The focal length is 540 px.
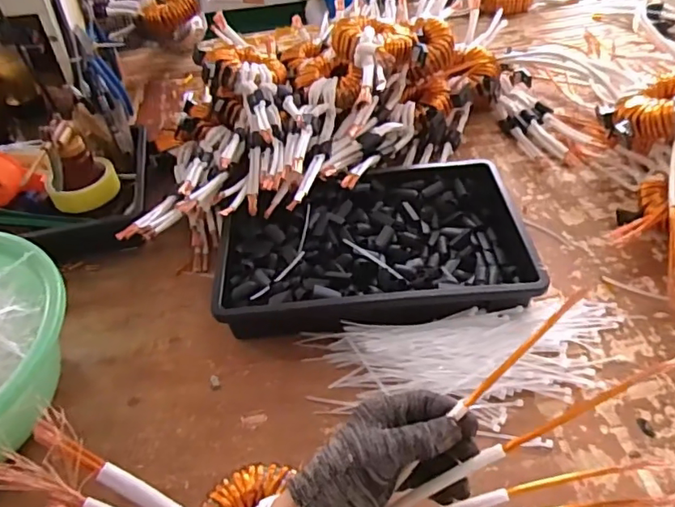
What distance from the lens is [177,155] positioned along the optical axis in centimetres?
85.4

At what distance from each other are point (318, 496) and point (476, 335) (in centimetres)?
28.2

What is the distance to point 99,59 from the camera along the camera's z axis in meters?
0.906

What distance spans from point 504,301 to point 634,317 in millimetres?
159

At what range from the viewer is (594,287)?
2.194ft

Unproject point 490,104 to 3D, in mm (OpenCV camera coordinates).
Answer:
(267, -259, 950)

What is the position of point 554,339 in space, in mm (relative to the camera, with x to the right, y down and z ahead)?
(235, 93, 590)

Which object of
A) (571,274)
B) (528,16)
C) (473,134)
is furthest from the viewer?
(528,16)

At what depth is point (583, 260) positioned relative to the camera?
0.706 meters

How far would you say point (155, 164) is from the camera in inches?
33.77

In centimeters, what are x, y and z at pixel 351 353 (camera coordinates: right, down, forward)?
(1.6, 11.1, 60.3)

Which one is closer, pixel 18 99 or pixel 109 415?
pixel 109 415

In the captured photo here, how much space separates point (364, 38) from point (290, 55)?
0.885 feet

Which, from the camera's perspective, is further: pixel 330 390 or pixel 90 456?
pixel 330 390

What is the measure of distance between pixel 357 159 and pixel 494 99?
308 millimetres

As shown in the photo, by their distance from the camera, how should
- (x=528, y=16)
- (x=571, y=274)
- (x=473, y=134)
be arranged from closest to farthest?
(x=571, y=274), (x=473, y=134), (x=528, y=16)

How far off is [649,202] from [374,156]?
0.372 m

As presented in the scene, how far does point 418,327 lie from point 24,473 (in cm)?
39.4

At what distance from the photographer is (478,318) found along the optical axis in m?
0.608

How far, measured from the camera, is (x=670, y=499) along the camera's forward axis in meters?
0.485

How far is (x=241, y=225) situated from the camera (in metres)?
0.702

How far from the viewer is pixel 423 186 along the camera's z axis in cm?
75.2

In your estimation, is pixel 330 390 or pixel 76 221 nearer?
pixel 330 390
